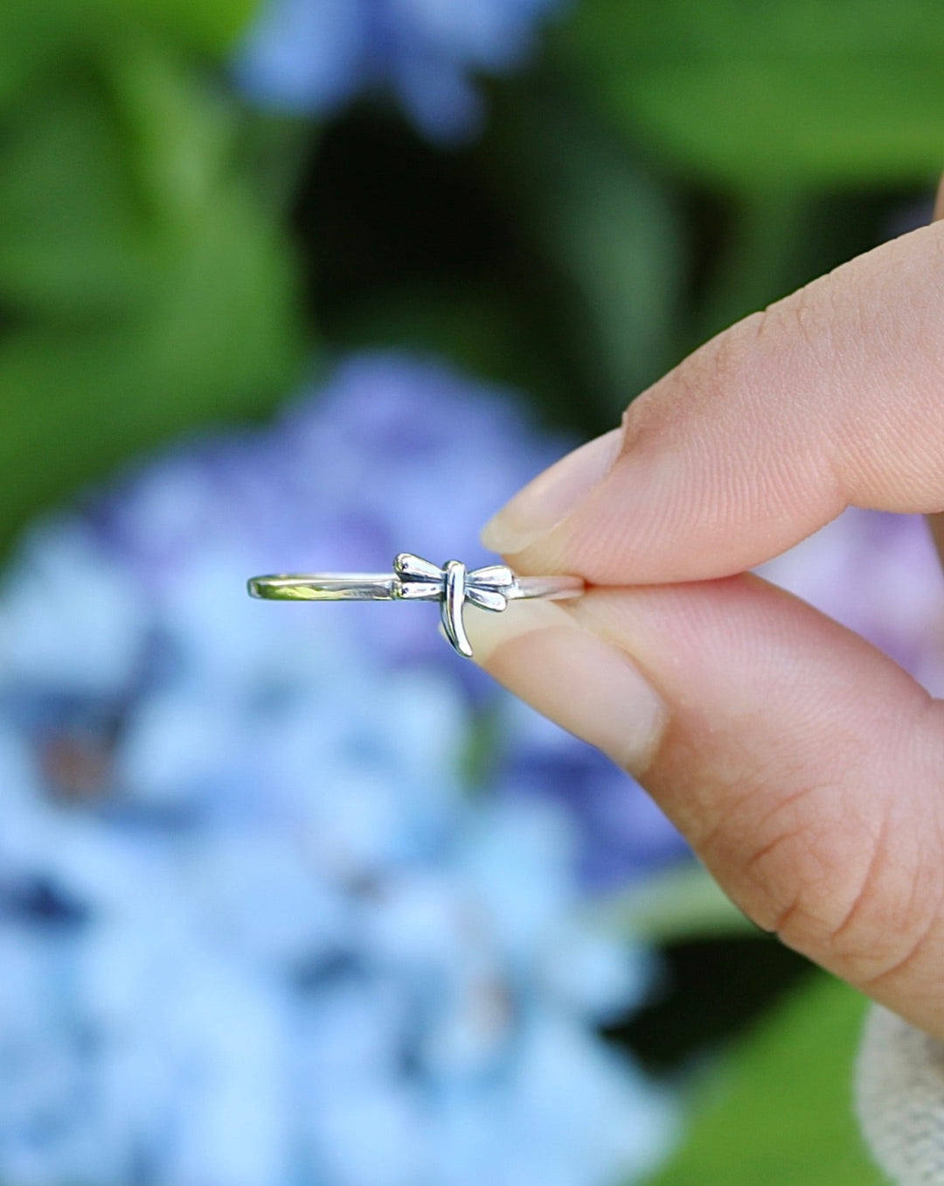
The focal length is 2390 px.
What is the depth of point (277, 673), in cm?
18.1
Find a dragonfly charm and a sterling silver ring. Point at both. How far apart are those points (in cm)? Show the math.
Dragonfly charm: at (453, 590), depth ≈ 13.9 cm
Sterling silver ring: at (422, 589), depth ≈ 13.9 cm
Difference across the image ≈ 0.2 cm
Depth difference = 13.9 − 13.9 = 0.0 cm
Distance = √(difference across the image² + depth difference²) = √(0.2² + 0.0²) = 0.2 cm
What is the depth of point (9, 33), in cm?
19.2
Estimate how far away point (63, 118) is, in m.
0.20
